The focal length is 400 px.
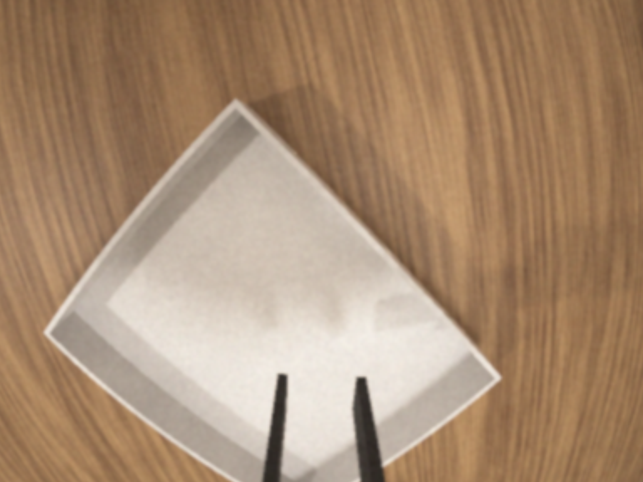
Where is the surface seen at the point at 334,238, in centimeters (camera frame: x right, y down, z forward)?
(0.5, -0.1, 15.2)

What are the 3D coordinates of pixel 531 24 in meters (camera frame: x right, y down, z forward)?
(0.089, -0.091, 0.135)

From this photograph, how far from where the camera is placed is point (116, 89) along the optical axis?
0.440ft

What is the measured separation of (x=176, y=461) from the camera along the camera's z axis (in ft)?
0.61

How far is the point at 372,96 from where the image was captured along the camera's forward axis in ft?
0.46

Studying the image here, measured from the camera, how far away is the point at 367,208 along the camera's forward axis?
15.3cm

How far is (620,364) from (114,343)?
0.911 ft

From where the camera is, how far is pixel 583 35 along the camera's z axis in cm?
13.6

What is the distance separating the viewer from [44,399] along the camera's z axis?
0.17 metres

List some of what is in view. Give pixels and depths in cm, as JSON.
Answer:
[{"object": "tray", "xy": [260, 312], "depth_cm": 15.9}]

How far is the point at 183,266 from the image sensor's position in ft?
0.50

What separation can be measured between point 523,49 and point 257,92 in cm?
11.1

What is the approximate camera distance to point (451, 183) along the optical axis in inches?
5.98

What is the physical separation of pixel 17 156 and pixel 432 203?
180mm
